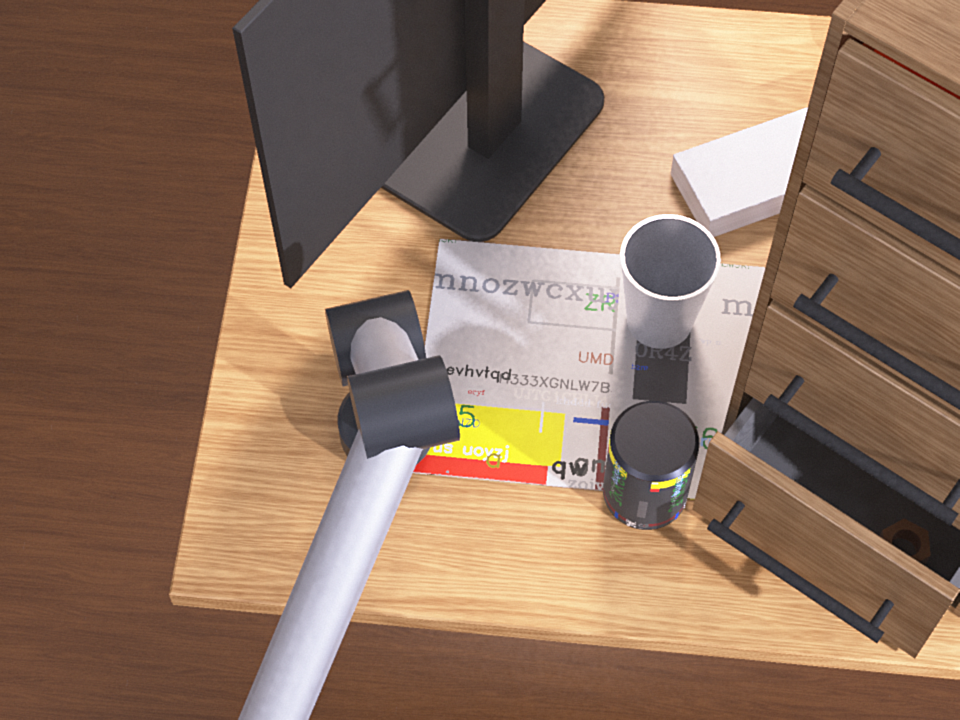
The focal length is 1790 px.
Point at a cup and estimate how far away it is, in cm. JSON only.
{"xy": [667, 271], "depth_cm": 162.9}
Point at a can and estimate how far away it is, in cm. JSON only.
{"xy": [650, 464], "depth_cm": 145.7}
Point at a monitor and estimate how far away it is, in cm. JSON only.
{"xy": [382, 100], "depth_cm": 150.6}
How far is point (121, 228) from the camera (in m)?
2.80
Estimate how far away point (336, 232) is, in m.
1.57
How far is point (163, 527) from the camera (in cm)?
256.1
